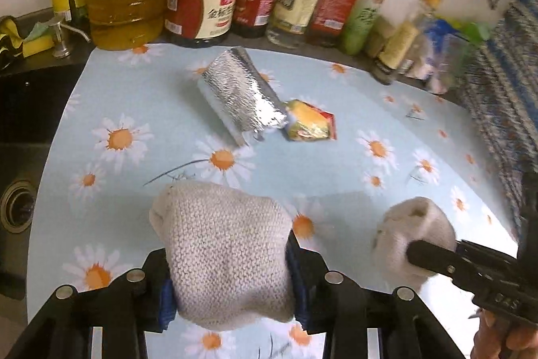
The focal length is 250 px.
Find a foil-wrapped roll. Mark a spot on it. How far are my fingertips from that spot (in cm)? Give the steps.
Where the fingertips would meet: at (236, 233), depth ≈ 13.1 cm
Foil-wrapped roll: at (241, 97), depth ≈ 21.2 cm
Ahead = object depth − fingertip depth = 21.2 − 13.1 = 8.1 cm
Right of the fingertips ≈ 0.4 cm
Down from the fingertips ≈ -9.8 cm
Total distance = √(ahead² + right² + down²) = √(8.1² + 0.4² + (-9.8)²) = 12.7 cm
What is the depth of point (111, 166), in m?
0.212
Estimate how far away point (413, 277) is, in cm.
13.4
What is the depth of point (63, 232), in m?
0.173
